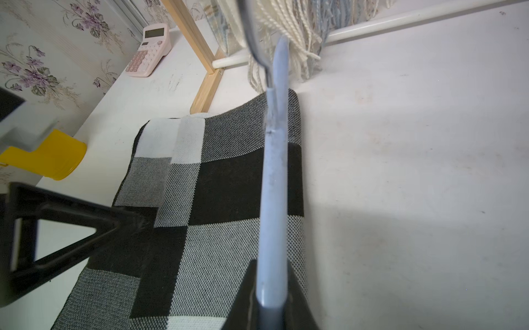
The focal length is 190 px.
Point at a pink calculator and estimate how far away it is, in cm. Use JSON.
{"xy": [155, 47], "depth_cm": 49.3}
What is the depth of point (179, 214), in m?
0.23
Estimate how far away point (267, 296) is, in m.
0.07
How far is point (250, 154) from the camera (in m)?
0.23
